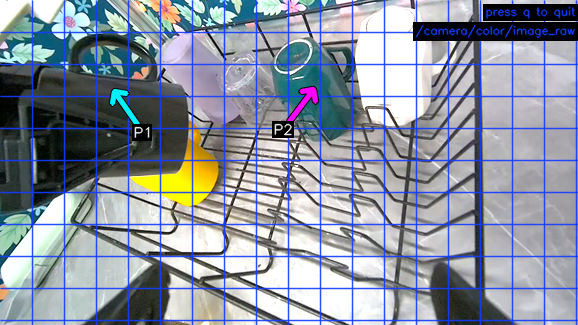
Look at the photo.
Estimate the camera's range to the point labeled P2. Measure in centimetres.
28.7 centimetres

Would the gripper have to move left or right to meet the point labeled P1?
left

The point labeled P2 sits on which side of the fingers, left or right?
right

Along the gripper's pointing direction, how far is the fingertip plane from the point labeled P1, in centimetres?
12.8 centimetres

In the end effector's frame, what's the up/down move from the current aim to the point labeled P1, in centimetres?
2.0 centimetres up

